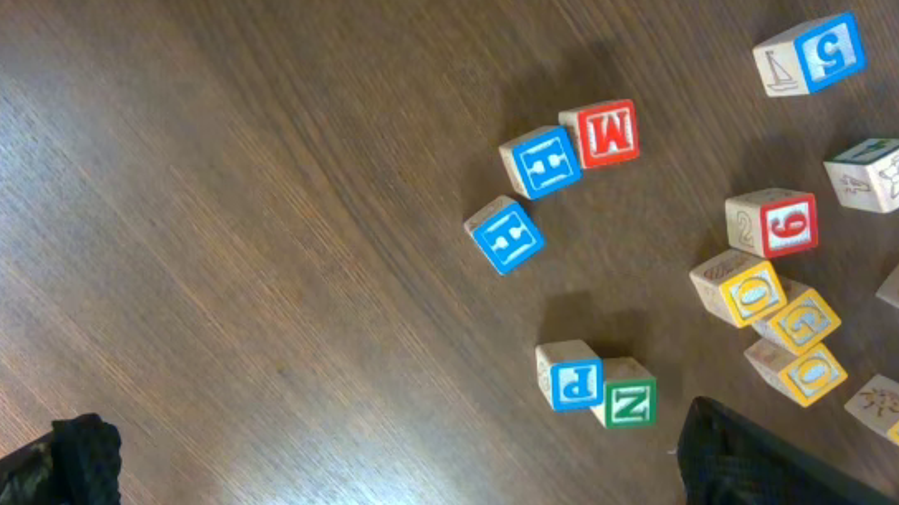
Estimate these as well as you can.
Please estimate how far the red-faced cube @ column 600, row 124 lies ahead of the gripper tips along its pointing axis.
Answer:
About 20.7cm.
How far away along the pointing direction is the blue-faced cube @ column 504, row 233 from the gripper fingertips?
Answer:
About 19.4cm.
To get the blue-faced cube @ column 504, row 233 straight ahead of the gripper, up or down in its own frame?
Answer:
Down.
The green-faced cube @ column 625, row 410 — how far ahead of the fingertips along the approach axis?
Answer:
About 17.1cm.
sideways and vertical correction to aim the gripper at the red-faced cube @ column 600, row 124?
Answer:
Right 11.3cm and up 1.0cm.
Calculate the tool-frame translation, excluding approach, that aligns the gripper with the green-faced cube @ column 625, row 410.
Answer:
Right 14.3cm and down 15.0cm.
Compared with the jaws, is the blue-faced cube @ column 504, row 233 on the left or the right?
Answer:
Right.
